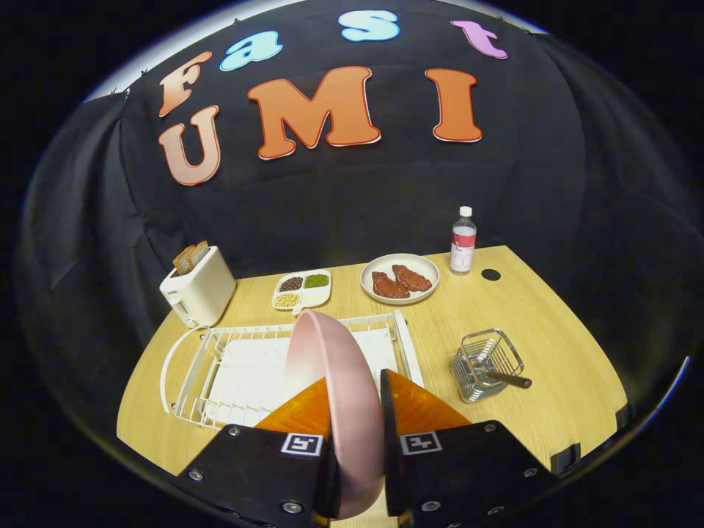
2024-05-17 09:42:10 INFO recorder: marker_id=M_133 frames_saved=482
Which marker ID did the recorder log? M_133
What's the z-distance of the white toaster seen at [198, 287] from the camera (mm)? 477 mm
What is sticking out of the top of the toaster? Slices of bread are sticking out of the top of the toaster.
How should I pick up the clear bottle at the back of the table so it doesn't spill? Grip it around the middle and keep it upright, without squeezing too hard.
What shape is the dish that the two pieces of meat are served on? Round
